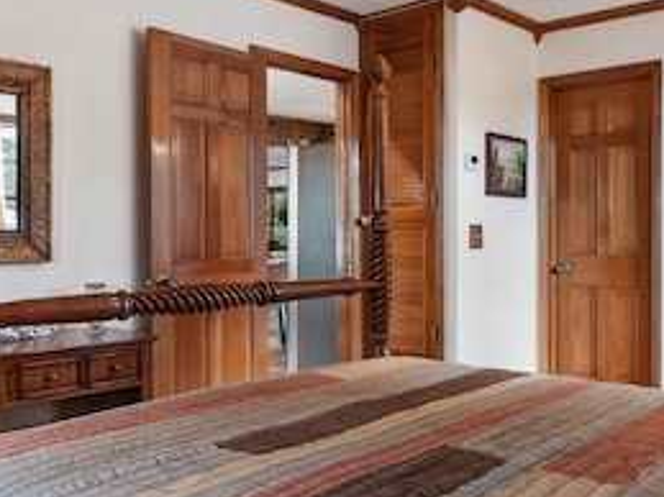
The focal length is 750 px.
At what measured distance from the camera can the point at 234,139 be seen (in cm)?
380

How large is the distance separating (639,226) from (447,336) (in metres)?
1.39

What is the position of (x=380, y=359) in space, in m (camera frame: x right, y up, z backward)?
(0.15, -0.35, -2.31)

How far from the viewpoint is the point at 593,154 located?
184 inches

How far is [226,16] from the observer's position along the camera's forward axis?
12.7ft

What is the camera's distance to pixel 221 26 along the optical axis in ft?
12.6

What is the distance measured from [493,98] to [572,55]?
0.68 meters

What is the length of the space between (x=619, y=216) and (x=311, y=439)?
3640 mm

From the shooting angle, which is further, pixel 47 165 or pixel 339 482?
pixel 47 165

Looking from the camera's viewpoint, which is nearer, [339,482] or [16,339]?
[339,482]

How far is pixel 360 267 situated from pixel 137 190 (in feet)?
5.13

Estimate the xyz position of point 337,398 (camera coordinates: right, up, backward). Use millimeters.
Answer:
(13, -363, -1783)

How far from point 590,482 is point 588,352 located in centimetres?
368

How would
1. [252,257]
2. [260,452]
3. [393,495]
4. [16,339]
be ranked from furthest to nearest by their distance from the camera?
1. [252,257]
2. [16,339]
3. [260,452]
4. [393,495]

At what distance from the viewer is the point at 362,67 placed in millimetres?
4677

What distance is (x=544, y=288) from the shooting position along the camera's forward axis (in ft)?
15.6

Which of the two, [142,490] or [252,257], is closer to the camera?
[142,490]

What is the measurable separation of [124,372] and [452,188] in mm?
2120

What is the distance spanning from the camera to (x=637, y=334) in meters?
4.44

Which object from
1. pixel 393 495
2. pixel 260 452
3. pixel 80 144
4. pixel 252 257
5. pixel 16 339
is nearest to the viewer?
pixel 393 495

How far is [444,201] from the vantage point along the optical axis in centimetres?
417

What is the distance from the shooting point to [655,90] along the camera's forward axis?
4.36 meters

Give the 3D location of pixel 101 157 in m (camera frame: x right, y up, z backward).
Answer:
(-1.02, 0.40, -3.33)
